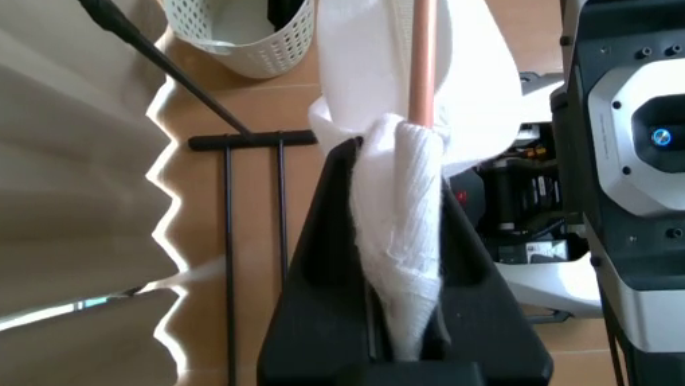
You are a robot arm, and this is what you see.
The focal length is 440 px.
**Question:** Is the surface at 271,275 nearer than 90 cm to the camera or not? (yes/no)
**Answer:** no

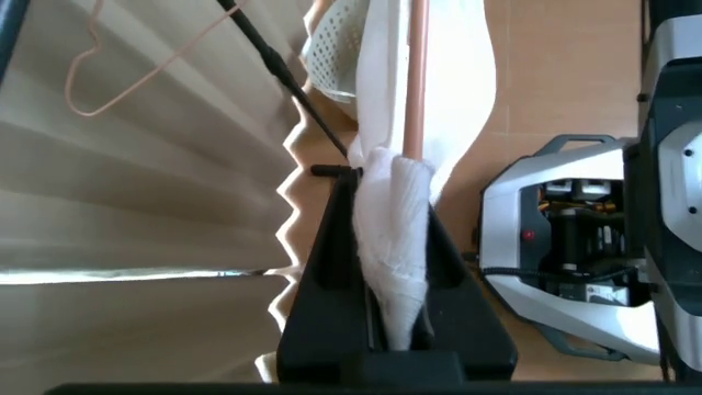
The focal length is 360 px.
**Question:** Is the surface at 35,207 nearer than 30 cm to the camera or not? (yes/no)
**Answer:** no

